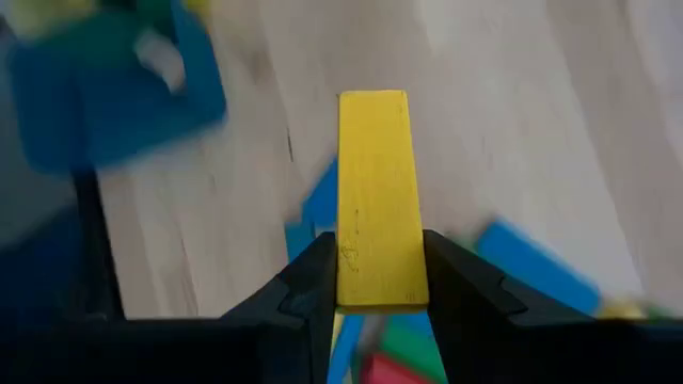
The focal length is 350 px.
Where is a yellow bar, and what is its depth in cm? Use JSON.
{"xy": [380, 255], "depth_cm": 9.4}
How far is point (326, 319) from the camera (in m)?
0.08
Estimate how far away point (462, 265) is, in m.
0.08
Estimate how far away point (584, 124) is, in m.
0.27
